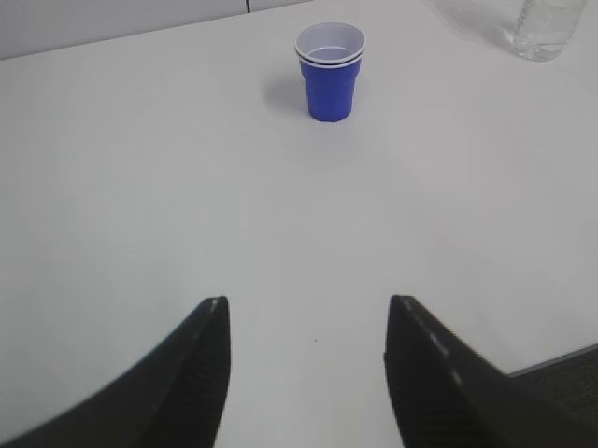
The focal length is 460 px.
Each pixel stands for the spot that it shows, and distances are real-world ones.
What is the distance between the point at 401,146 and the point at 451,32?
23.2cm

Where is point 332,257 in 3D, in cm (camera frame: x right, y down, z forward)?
(2.9, 4.3, 40.7)

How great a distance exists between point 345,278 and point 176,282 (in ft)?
0.479

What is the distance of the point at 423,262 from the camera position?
399 mm

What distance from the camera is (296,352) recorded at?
35.5 cm

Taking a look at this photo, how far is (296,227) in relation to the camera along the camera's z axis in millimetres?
430

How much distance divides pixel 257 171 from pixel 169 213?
98 mm

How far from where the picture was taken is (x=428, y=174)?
46.3 centimetres

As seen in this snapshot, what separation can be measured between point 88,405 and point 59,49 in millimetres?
682

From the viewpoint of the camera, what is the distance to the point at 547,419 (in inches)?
2.72

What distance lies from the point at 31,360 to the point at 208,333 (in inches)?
13.18

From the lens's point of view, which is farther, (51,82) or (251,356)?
(51,82)

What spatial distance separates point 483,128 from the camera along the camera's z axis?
1.641 feet

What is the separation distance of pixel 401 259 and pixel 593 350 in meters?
0.154

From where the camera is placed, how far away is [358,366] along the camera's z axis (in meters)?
0.346

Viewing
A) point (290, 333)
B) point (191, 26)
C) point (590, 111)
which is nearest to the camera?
point (290, 333)

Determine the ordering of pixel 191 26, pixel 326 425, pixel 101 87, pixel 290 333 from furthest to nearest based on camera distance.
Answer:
pixel 191 26
pixel 101 87
pixel 290 333
pixel 326 425

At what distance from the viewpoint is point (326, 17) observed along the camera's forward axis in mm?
655

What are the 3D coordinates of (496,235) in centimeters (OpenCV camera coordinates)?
(17.6, 2.4, 41.2)

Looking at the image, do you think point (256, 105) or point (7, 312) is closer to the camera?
point (7, 312)

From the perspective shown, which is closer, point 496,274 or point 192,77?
point 496,274

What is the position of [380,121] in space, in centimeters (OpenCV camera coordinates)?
(9.1, -9.8, 51.5)

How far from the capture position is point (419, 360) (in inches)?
3.79
